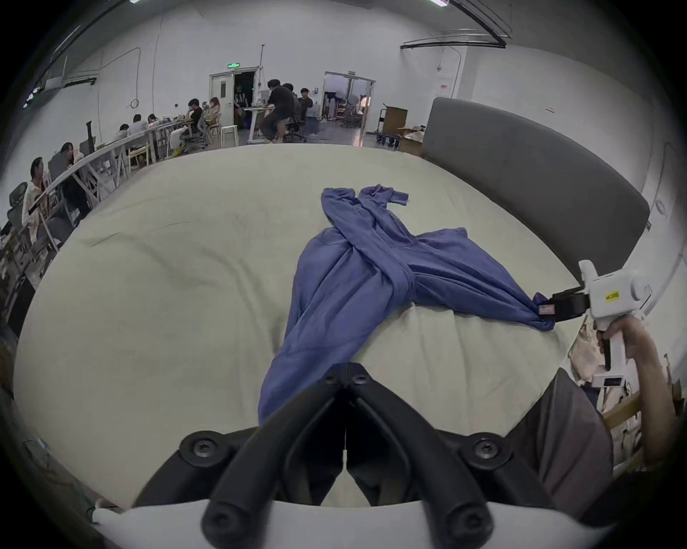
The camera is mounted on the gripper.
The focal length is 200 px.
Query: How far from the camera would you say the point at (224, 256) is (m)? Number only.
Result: 0.304
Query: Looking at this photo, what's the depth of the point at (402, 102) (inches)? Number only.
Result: 212.0
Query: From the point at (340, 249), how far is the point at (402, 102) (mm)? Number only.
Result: 8262
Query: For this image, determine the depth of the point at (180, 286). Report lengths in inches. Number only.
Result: 9.7
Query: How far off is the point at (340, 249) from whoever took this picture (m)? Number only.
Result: 0.324
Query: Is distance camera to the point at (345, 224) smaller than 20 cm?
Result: No.
